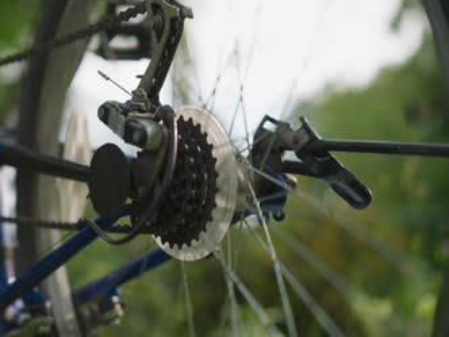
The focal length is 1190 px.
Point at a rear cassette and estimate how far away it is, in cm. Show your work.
Position in the image: (199, 188)
Opposite edges: (188, 259), (210, 114)
Apparent span = √((210 - 188)² + (259 - 114)²) = 147 px
Physical span ≈ 12.5 cm
Distance = focal length × physical span / apparent span = 1190 × 12.5 / 147 = 101.2 cm
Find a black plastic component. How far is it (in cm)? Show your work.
Position in the image: (309, 159)
Opposite edges: (257, 130), (371, 198)
Apparent span = √((371 - 257)² + (198 - 130)²) = 133 px
Physical span ≈ 11.5 cm
Distance = focal length × physical span / apparent span = 1190 × 11.5 / 133 = 102.9 cm
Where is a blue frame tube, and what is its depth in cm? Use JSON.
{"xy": [48, 265], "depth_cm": 115.8}
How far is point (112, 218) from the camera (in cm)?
107.3
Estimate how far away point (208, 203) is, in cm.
101.2
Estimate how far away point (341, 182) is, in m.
1.021
